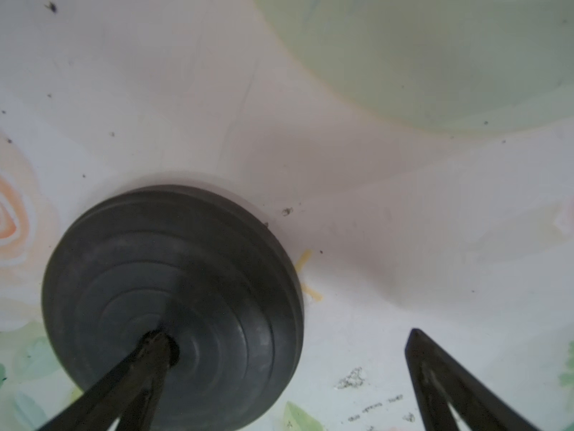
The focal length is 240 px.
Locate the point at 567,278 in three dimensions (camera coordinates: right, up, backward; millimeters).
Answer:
(122, -26, -103)

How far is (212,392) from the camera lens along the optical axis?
108 mm

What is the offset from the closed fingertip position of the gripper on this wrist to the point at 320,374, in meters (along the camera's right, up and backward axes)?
(0.015, -0.027, -0.027)

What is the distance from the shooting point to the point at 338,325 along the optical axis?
0.116 m

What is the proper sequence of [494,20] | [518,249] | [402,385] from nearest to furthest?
[494,20] → [518,249] → [402,385]

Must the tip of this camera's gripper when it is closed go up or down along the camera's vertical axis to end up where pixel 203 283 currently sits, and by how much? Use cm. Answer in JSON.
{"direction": "up", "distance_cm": 2.3}

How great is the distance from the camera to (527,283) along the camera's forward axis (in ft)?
0.344

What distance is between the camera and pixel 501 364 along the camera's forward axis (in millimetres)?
116

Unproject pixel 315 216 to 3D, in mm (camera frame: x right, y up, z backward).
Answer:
(12, 0, -103)

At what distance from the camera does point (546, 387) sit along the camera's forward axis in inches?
4.65

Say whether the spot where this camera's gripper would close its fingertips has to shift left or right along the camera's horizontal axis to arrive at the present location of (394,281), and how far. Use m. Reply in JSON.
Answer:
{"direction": "right", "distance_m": 0.047}

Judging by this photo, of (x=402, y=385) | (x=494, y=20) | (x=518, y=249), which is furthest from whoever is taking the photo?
(x=402, y=385)

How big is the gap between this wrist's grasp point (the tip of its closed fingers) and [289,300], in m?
0.016

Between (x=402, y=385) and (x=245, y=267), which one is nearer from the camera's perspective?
(x=245, y=267)

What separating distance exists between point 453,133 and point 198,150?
101mm

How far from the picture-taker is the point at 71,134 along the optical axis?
10.0 centimetres

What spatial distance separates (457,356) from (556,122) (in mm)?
102

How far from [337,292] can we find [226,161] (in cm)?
7.3

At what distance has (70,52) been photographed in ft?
0.301

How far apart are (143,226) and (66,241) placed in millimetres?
35

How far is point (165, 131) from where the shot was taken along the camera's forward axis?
0.320 ft

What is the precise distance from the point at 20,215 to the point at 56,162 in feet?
0.105

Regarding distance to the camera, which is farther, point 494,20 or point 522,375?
point 522,375

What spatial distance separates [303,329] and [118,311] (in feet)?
0.258

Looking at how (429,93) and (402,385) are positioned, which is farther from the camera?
(402,385)

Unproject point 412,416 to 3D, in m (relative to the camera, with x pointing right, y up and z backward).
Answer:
(0.066, -0.098, -0.127)

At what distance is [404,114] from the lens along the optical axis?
9.1 centimetres
